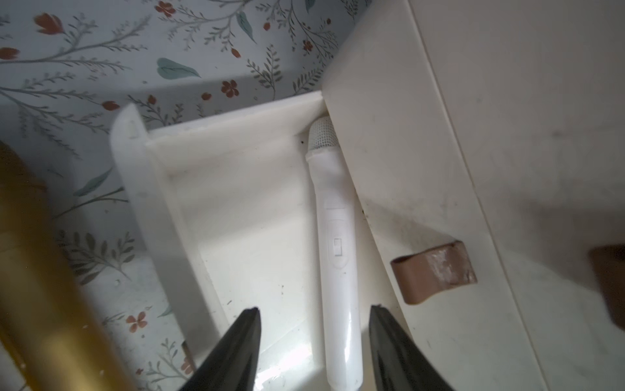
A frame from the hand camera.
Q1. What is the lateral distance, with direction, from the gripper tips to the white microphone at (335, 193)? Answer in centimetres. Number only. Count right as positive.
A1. +1.9

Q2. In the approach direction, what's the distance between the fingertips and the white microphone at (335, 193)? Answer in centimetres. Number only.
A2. 10.1

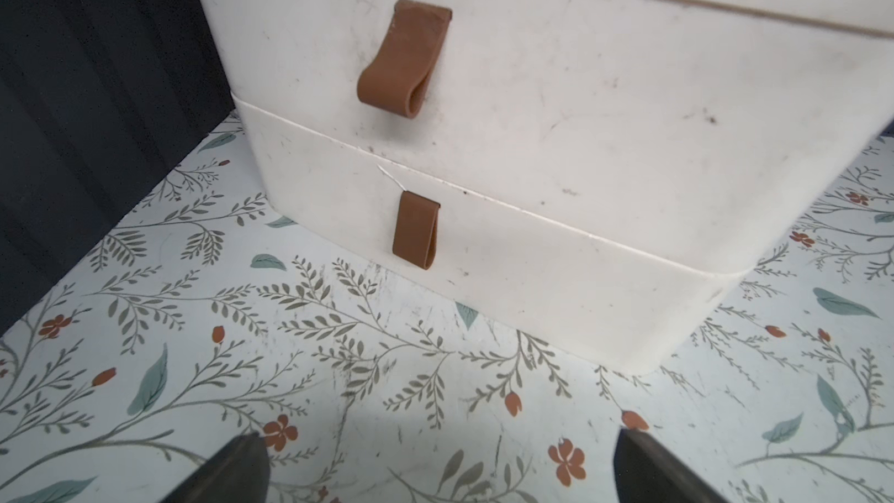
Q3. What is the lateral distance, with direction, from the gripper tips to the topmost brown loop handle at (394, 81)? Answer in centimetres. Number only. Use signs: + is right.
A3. -1.4

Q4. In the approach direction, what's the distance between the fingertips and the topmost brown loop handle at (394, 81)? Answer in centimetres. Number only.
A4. 7.0

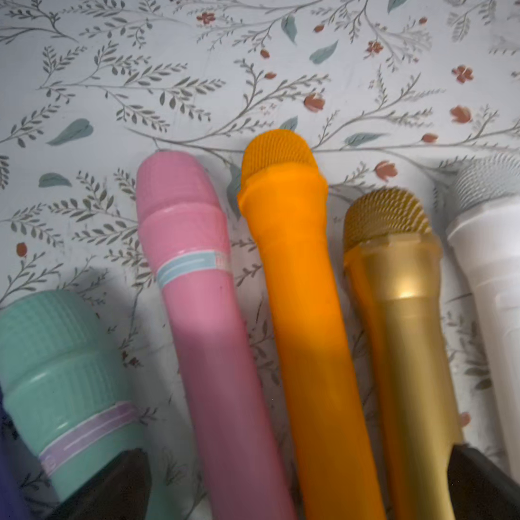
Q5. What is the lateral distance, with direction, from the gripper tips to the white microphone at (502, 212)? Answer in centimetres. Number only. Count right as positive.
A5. +10.0

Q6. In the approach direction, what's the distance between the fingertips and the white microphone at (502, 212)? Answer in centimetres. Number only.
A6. 9.0

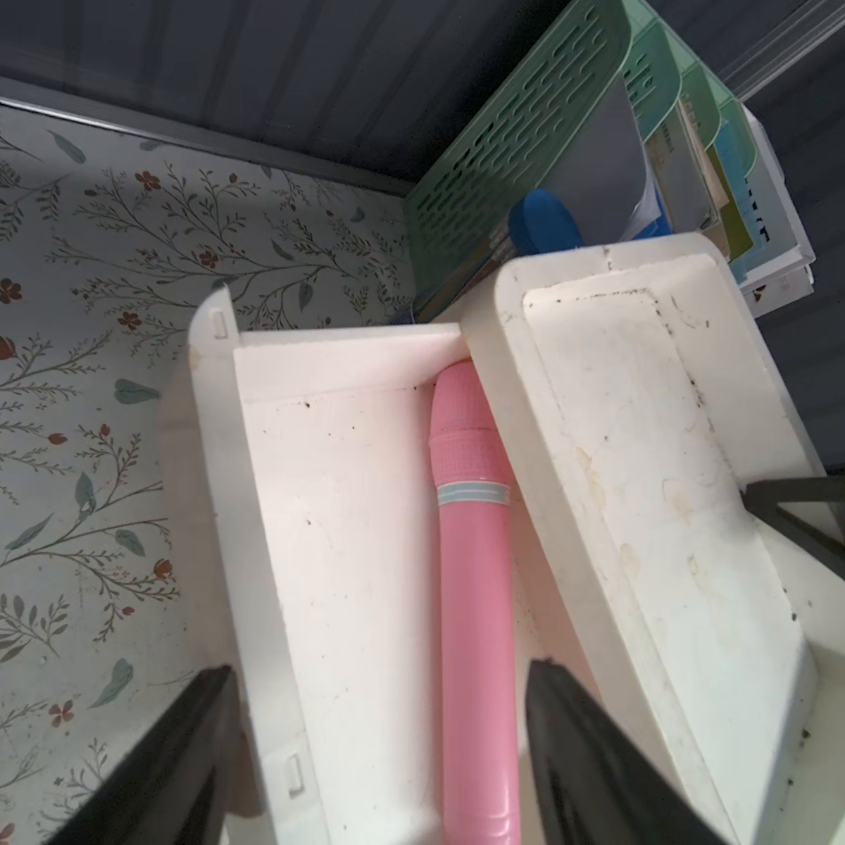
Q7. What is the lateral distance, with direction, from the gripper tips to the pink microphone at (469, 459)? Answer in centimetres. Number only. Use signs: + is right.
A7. +4.4

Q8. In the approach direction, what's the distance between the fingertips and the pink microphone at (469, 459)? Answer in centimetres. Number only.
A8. 13.1

